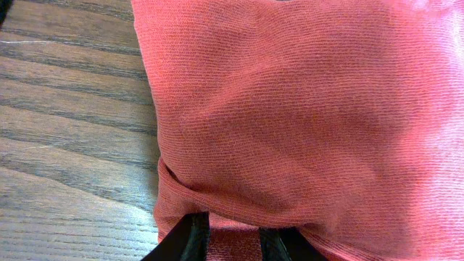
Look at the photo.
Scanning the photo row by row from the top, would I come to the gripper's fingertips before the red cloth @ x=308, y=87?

no

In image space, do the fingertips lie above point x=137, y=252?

yes

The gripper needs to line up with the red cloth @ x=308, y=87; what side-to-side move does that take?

right by 25 millimetres

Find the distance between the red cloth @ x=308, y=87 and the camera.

~75 millimetres

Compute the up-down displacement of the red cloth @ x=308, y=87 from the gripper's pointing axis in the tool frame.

up by 52 millimetres

